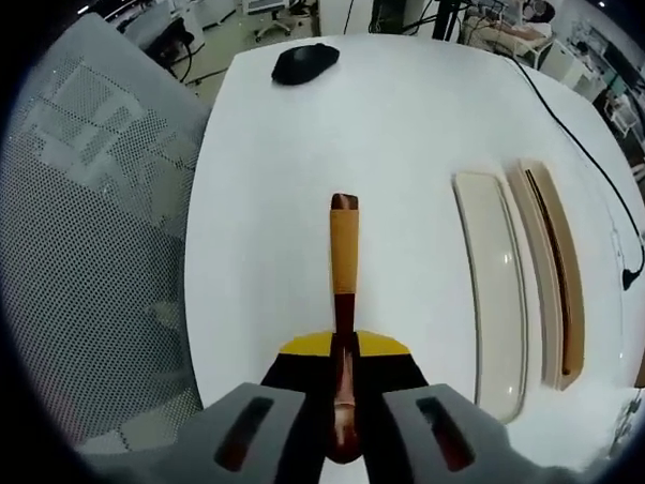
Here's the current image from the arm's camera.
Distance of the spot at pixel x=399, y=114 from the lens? Approx. 20.7 centimeters.
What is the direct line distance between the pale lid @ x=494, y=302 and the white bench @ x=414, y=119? Approx. 19.9 centimeters.
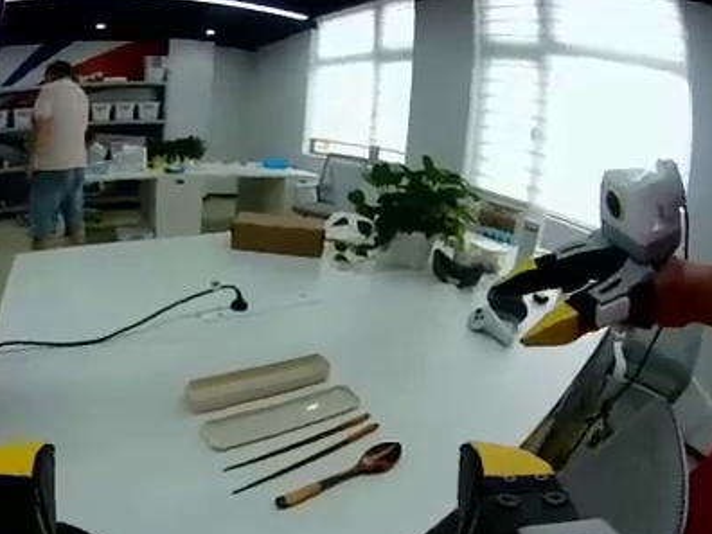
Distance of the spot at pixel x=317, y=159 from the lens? Approx. 453.7 centimeters.
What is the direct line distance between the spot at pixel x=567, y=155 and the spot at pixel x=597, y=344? Approx. 195.5 centimeters.
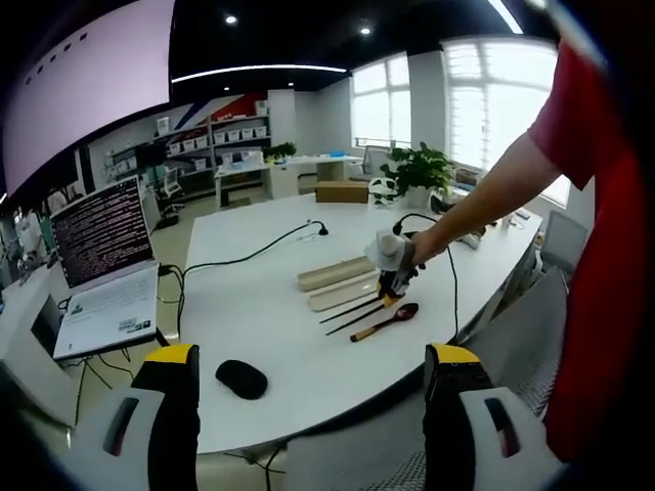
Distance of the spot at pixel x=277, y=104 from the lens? Approx. 423.5 centimeters.
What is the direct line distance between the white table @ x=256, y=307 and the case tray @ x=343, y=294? Approx. 22.5 centimeters.
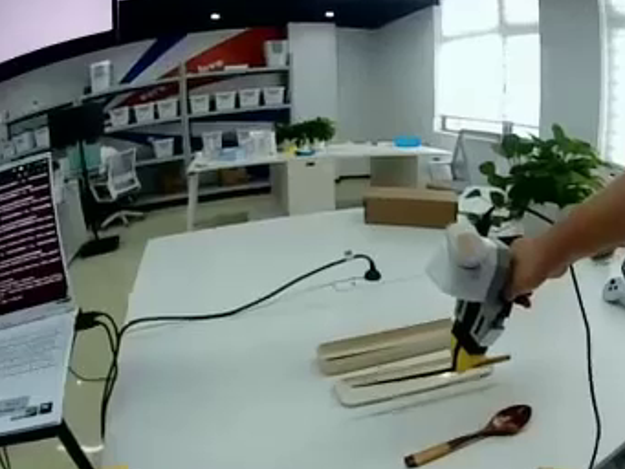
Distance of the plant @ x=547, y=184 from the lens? Approx. 100.8 centimeters.
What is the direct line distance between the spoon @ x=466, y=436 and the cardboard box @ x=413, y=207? Approx. 83.1 centimeters.
